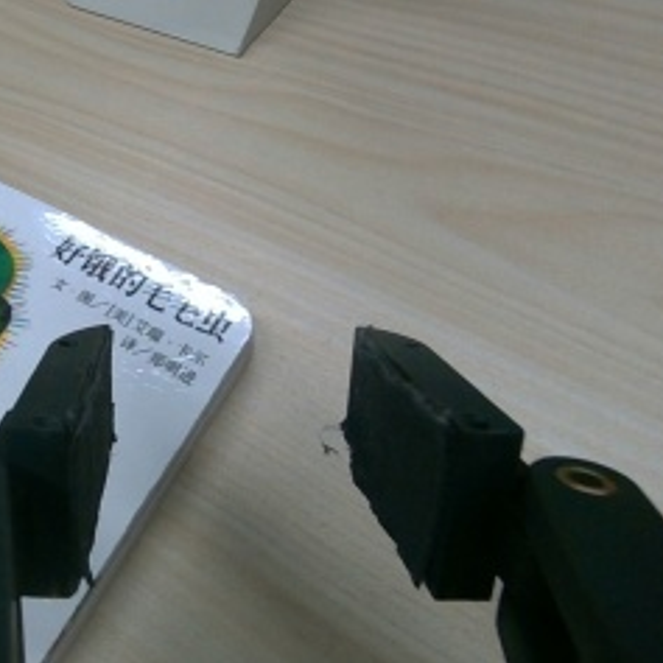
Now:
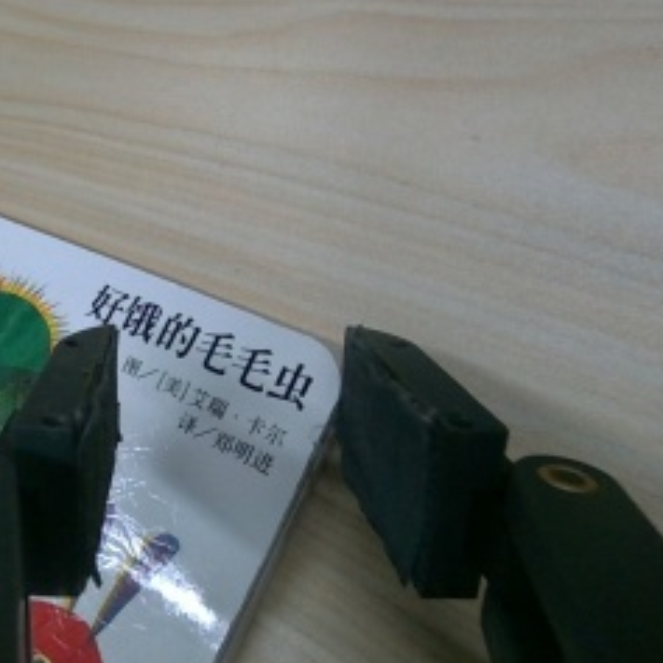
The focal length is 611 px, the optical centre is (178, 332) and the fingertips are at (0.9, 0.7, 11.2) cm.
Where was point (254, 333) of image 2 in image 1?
[192, 286]
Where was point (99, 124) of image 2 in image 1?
[87, 123]
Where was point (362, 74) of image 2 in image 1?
[307, 136]
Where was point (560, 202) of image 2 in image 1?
[431, 241]
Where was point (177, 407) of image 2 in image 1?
[121, 330]
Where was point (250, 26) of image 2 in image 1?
[227, 86]
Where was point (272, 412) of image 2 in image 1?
[198, 342]
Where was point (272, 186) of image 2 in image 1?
[226, 192]
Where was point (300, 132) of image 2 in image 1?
[256, 163]
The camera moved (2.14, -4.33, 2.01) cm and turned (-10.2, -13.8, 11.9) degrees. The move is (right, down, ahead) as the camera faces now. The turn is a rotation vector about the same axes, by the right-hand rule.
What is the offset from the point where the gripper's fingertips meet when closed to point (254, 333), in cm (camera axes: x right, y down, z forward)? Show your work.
In image 1: (192, 286)
Lens distortion: small
With the camera's turn undone = (192, 286) rotated by (10.2, 13.8, -11.9) degrees = (323, 153)
Shift in y = 153 − 333 = -180 px
Pixels from centre = 153 − 332 = -179 px
Depth = (focal length × move down − pixels from centre × move ahead) / shift = (611 × (-4.33) − (-179) × 2.01) / (-180) = (-2645.63 − (-359.79)) / (-180) = -2285.84 / (-180) = 12.7 cm
Right of the camera = (x − centre x) × depth / focal length = (254 − 178) × 12.7 / 611 = 1.6 cm
Down from the camera = (y − centre y) × depth / focal length = (333 − 332) × 12.7 / 611 = 0.0 cm
From the fingertips = (right, down, depth) − fingertips = (1.6, 0.0, 12.7) − (0.9, 0.7, 11.2) = (0.7, -0.7, 1.5) cm
Between the fingers? no
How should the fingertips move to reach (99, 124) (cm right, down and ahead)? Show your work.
In image 1: (87, 123)
Lens distortion: small
With the camera's turn undone = (87, 123) rotated by (10.2, 13.8, -11.9) degrees = (177, 7)
Shift in y = 7 − 124 = -117 px
Pixels from centre = 7 − 332 = -325 px
Depth = (focal length × move down − pixels from centre × move ahead) / shift = (611 × (-4.33) − (-325) × 2.01) / (-117) = (-2645.63 − (-653.25)) / (-117) = -1992.38 / (-117) = 17.0 cm
Right of the camera = (x − centre x) × depth / focal length = (99 − 178) × 17.0 / 611 = -2.2 cm
Down from the camera = (y − centre y) × depth / focal length = (124 − 332) × 17.0 / 611 = -5.8 cm
From the fingertips = (right, down, depth) − fingertips = (-2.2, -5.8, 17.0) − (0.9, 0.7, 11.2) = (-3.1, -6.5, 5.8) cm
Between the fingers? no
